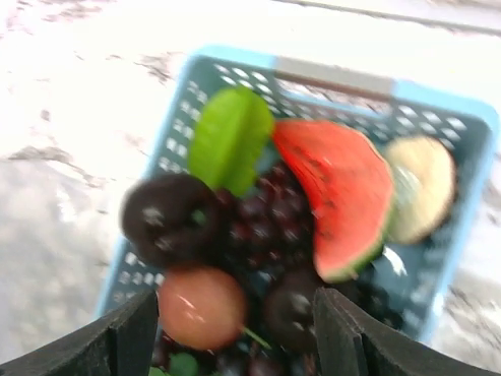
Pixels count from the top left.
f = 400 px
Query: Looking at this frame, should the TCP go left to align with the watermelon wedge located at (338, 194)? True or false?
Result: false
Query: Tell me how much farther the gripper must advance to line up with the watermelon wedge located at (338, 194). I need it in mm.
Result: 111 millimeters
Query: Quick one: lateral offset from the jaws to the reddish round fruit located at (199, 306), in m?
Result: 0.027 meters left
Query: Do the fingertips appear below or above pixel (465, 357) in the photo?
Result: above
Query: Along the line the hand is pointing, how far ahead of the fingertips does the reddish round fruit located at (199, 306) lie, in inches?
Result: 2.2 inches
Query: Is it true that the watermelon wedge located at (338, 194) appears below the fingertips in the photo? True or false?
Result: false
